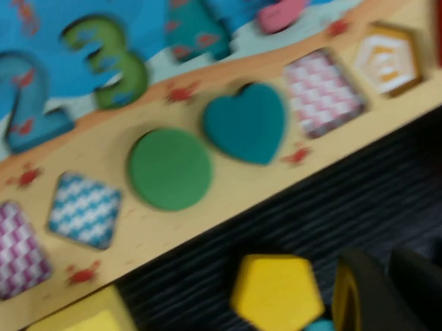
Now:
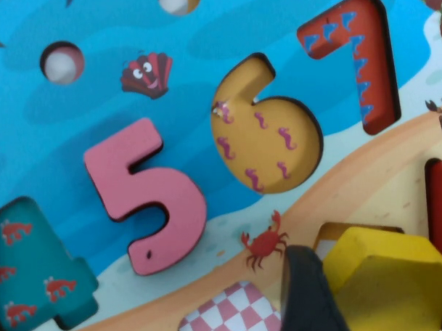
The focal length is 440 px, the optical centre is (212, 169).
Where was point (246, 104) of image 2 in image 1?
out of view
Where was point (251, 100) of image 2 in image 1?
out of view
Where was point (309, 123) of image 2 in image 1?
out of view
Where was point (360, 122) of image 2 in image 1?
out of view
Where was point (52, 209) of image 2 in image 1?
out of view
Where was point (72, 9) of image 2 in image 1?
out of view
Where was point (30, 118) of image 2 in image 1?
out of view
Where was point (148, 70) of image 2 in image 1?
out of view
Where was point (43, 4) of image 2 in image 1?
out of view
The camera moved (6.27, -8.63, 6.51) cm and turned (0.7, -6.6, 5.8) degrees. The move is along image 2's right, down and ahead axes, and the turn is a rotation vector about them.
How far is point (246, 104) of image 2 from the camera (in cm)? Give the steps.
Match in image 1: out of view, so can't triangulate
Estimated depth ≈ 12.9 cm
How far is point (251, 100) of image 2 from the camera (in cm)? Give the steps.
Match in image 1: out of view, so can't triangulate
Estimated depth ≈ 12.9 cm
